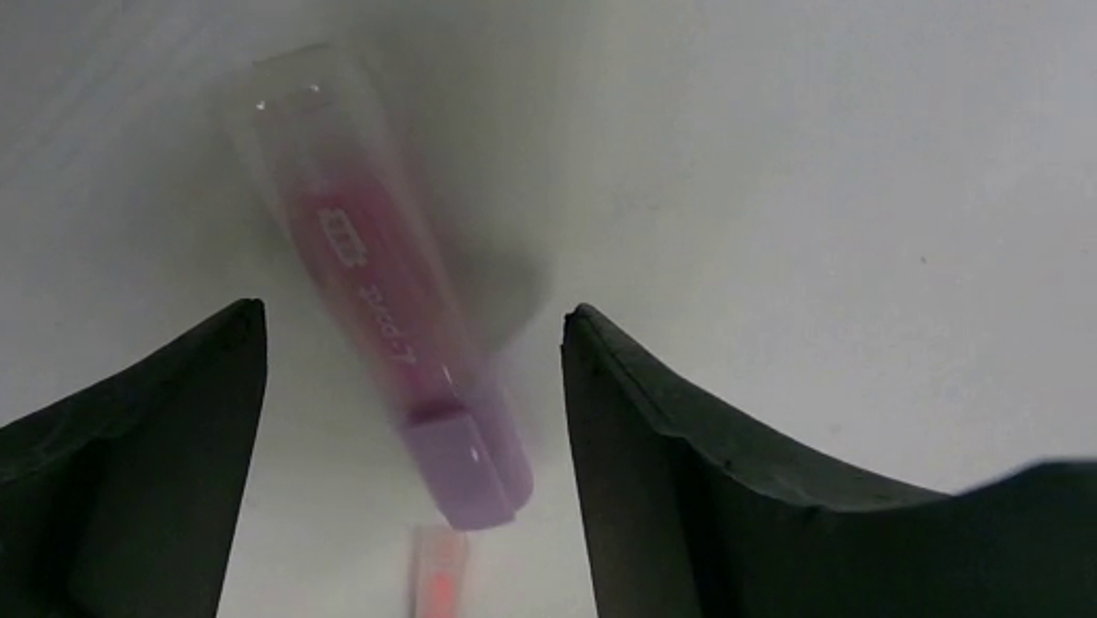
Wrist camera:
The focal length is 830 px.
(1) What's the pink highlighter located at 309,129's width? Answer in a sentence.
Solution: A gripper closing on the pink highlighter located at 309,129 needs an opening of about 2.1 centimeters.
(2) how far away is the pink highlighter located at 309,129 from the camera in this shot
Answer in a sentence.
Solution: The pink highlighter located at 309,129 has a depth from the camera of 13.4 centimeters.
